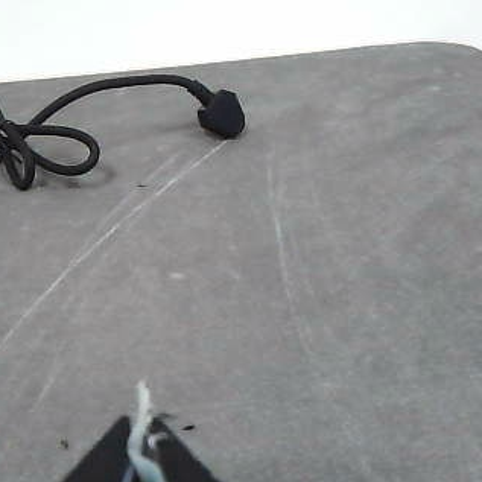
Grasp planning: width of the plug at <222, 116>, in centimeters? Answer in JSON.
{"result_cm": 3.4}
